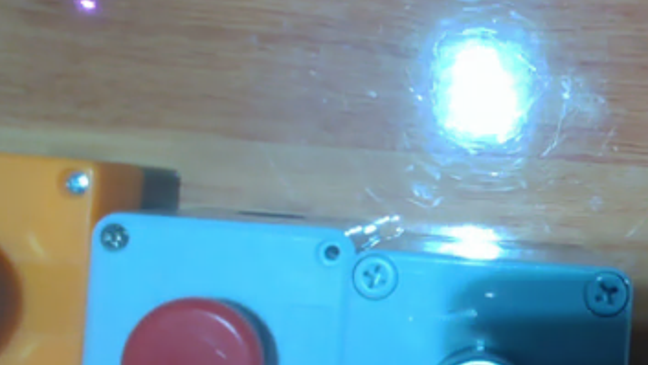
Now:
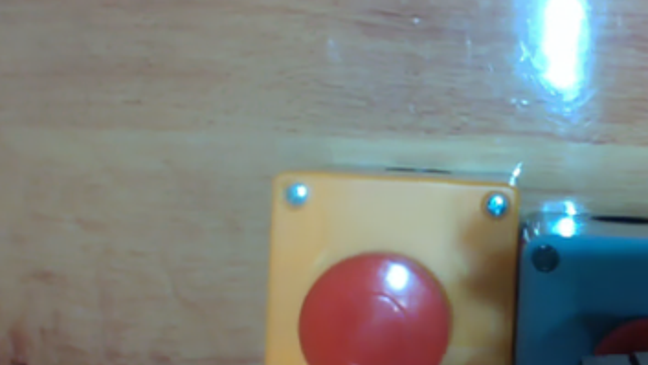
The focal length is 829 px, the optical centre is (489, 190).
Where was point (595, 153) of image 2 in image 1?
[259, 150]
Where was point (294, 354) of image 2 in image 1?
out of view
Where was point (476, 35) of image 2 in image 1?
[140, 27]
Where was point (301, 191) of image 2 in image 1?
out of view
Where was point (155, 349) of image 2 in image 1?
out of view
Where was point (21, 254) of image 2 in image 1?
out of view
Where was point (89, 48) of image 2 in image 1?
out of view
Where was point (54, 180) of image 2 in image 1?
out of view
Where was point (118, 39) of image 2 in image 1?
out of view
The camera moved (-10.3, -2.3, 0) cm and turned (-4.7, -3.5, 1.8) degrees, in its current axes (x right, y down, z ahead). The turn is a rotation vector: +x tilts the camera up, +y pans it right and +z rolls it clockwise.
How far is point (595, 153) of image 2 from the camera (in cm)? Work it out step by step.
Same point in image 1: (259, 150)
Lens distortion: small
Without the rotation = (259, 150) rotated by (4.7, 3.5, -1.8) degrees = (309, 89)
Disparity in x = 309 - 595 = -286 px
Pixels from centre = 309 - 489 = -180 px
Depth = (focal length · move right - pixels from centre · move ahead) / disparity = (829 · (-10.3) - (-180) · 0) / (-286) = (-8538.7 - 0) / (-286) = -8538.7 / (-286) = 29.9 cm
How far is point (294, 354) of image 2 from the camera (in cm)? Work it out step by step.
Same point in image 1: out of view, so can't triangulate
Depth ≈ 24.1 cm
